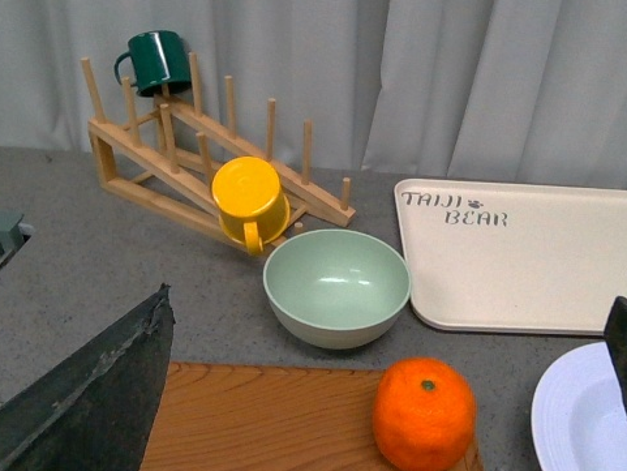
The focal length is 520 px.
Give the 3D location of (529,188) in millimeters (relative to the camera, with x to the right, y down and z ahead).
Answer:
(311, -67, 729)

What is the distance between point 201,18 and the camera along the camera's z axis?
65.7 centimetres

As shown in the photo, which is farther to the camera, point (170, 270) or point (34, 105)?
point (34, 105)

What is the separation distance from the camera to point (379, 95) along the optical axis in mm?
670

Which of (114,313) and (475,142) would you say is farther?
(475,142)

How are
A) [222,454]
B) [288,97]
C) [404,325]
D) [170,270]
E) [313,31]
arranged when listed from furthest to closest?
[288,97]
[313,31]
[170,270]
[404,325]
[222,454]

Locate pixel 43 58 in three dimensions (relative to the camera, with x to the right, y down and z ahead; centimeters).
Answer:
(-36.9, -24.3, 71.5)

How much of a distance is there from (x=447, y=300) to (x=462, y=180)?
25.6cm

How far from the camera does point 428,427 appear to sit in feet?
1.105

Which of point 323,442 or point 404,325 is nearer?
point 323,442

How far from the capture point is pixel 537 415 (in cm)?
39.2

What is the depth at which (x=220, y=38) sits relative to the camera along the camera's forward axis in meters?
0.675

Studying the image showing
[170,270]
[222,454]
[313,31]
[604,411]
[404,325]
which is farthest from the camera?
[313,31]

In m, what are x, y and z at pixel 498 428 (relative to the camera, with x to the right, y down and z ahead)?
(0.150, 0.156, 0.419)

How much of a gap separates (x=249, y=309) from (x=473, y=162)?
398mm

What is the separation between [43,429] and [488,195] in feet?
2.371

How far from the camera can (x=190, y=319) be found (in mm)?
507

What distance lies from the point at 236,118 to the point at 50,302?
0.341m

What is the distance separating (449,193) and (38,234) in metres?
0.525

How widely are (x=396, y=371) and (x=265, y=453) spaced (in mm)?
114

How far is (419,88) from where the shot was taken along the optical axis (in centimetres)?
66.8

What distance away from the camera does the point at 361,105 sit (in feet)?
2.328

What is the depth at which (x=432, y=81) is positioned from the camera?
674mm
